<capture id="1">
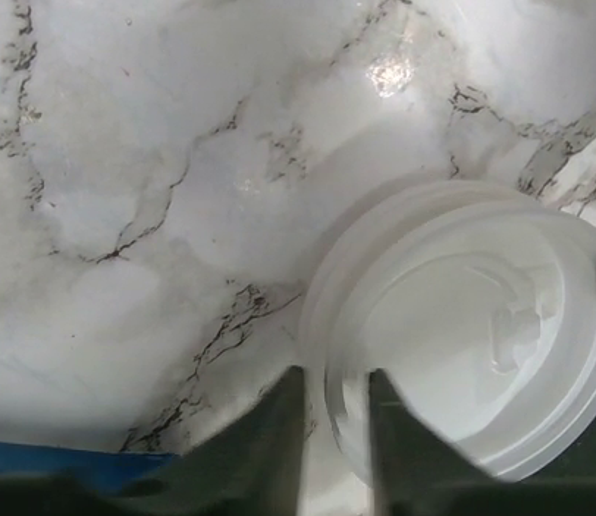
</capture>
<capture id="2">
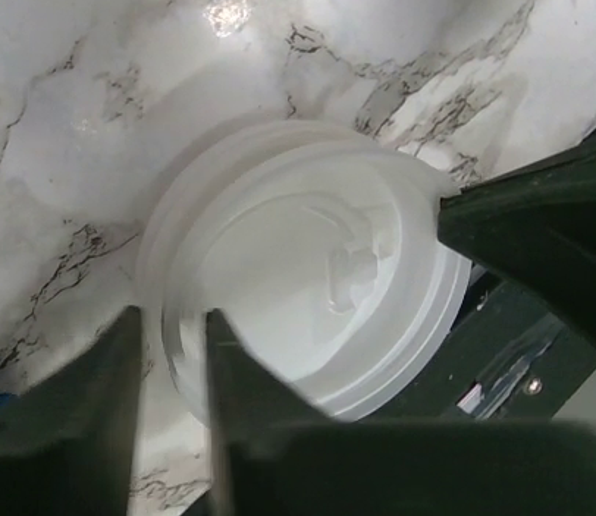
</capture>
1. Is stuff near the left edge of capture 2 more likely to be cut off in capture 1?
No.
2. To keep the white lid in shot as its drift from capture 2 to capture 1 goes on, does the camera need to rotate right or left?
Right.
